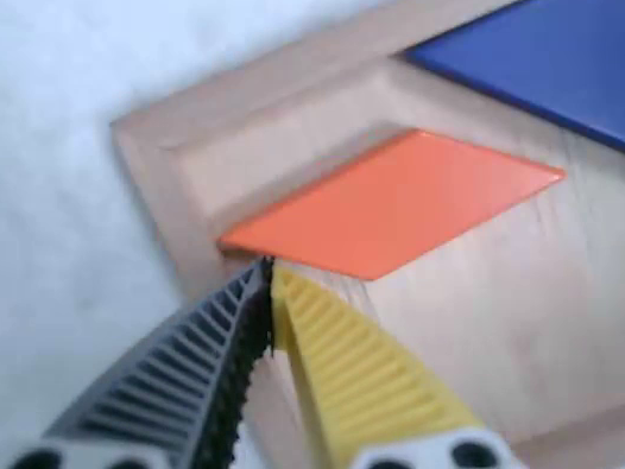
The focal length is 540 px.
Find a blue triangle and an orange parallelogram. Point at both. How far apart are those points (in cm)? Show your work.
Blue triangle: pixel (559, 55), depth ≈ 11.5 cm
Orange parallelogram: pixel (397, 201), depth ≈ 11.9 cm
Gap across the image ≈ 4.6 cm
Depth gap = 11.9 - 11.5 = 0.4 cm
Total distance = √(gap across the image² + depth gap²) = √(4.6² + 0.4²) = 4.6 cm
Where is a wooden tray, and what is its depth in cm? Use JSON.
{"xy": [265, 100], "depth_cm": 11.5}
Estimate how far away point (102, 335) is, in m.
0.130
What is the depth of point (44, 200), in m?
0.125
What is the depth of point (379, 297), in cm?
13.0
